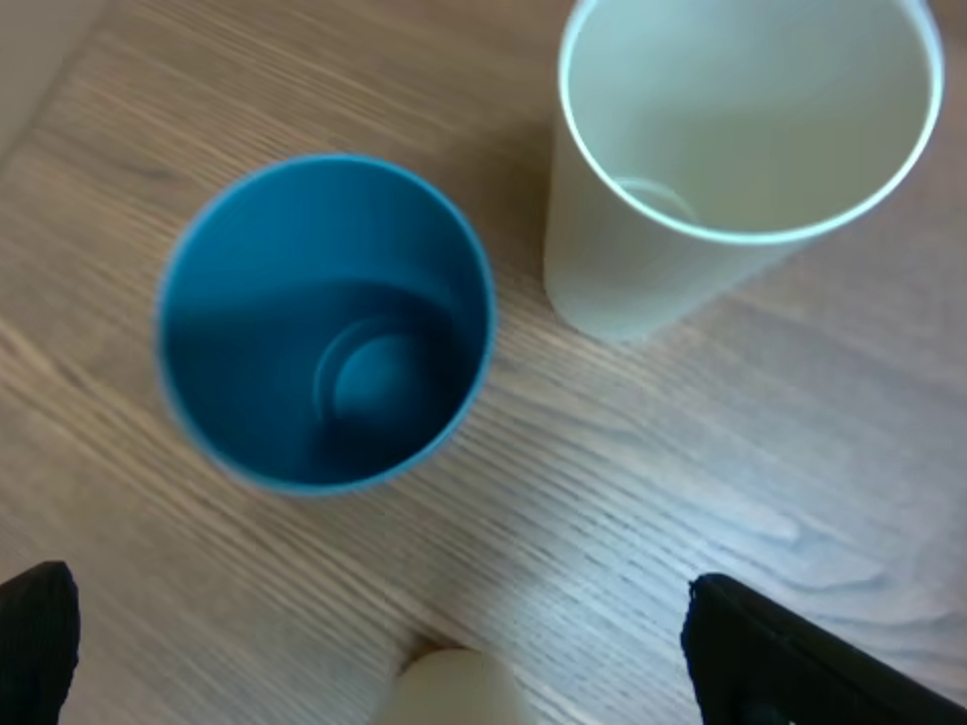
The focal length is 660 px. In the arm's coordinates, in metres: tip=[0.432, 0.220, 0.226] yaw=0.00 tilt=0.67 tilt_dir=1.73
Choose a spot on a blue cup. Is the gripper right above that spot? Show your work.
Blue cup: at (319, 214)
Spot straight below the gripper: (444, 531)
Error right in the picture ≈ -0.033 m
Error up in the picture ≈ 0.105 m
Picture right, in the arm's axes = (cos(yaw), sin(yaw)) = (cos(0.00), sin(0.00)) = (1.000, 0.000)
Picture up, in the arm's axes = (-sin(yaw), cos(yaw)) = (0.000, 1.000)
Move = error right · picture right + error up · picture up = -0.033 · (1.000, 0.000) + 0.105 · (0.000, 1.000) = (-0.033, 0.105) m
Goal = tip + move = (0.432, 0.220) + (-0.033, 0.105) = (0.399, 0.325) m
Length of the move = √((-0.033)² + 0.105²) = 0.110 m
Lined up (within 0.02 m)? 0.110 ≥ 0.02, so no
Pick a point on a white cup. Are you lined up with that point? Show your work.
White cup: at (768, 89)
Spot straight below the gripper: (444, 531)
Error right in the picture ≈ 0.112 m
Error up in the picture ≈ 0.144 m
Picture right, in the arm's axes = (cos(yaw), sin(yaw)) = (cos(0.00), sin(0.00)) = (1.000, 0.000)
Picture up, in the arm's axes = (-sin(yaw), cos(yaw)) = (0.000, 1.000)
Move = error right · picture right + error up · picture up = 0.112 · (1.000, 0.000) + 0.144 · (0.000, 1.000) = (0.112, 0.144) m
Goal = tip + move = (0.432, 0.220) + (0.112, 0.144) = (0.544, 0.364) m
Length of the move = √(0.112² + 0.144²) = 0.182 m
Lined up (within 0.02 m)? 0.182 ≥ 0.02, so no
